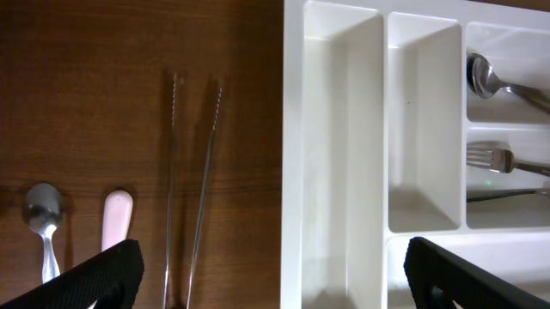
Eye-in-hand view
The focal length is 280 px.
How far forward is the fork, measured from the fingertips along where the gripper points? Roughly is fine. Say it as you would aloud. twenty centimetres
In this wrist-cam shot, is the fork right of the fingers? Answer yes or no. yes
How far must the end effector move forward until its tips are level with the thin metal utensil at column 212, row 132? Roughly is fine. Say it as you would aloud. seventeen centimetres
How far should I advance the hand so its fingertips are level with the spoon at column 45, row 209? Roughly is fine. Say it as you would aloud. twelve centimetres
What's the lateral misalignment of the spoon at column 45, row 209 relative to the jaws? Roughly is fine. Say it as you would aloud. nineteen centimetres to the left
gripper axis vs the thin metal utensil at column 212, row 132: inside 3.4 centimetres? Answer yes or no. no
